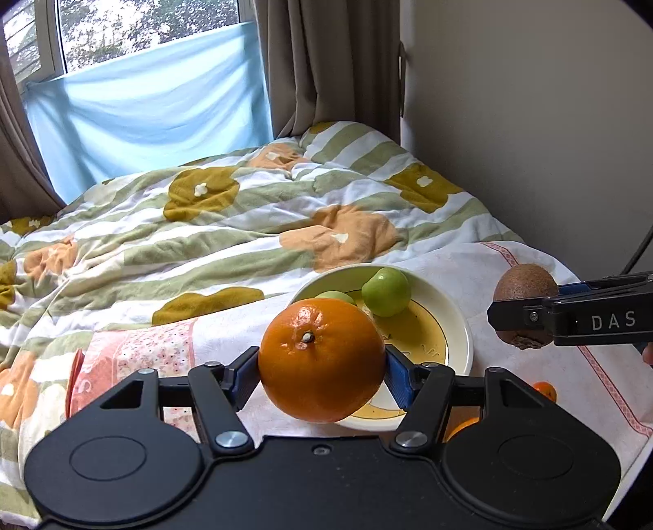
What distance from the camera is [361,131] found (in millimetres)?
1020

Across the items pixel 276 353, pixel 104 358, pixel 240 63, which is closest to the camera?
pixel 276 353

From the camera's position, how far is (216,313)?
38.5cm

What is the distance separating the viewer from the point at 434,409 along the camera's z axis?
0.074 metres

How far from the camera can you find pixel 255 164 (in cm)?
101.0

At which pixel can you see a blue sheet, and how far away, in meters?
(155, 122), 1.100 meters

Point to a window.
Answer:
(135, 36)

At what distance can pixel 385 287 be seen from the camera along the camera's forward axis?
1.035ft

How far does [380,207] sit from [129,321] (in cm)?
68.8

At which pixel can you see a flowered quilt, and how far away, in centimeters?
(244, 228), 77.4 centimeters

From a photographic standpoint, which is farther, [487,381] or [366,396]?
[366,396]

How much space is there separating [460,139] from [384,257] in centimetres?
69.7

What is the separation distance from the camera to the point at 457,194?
78.5 cm

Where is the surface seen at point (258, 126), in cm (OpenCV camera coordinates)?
(-30.1, -75.5, 130.8)

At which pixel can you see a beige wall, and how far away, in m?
[530, 122], 0.666 m

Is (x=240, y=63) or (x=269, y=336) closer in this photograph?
(x=269, y=336)

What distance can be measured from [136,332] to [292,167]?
2.653ft

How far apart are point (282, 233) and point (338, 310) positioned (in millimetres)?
654

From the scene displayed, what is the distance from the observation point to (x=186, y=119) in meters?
1.159

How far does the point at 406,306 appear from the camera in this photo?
1.137 ft

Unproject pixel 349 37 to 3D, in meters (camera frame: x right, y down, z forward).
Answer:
(0.111, -0.990, 0.923)
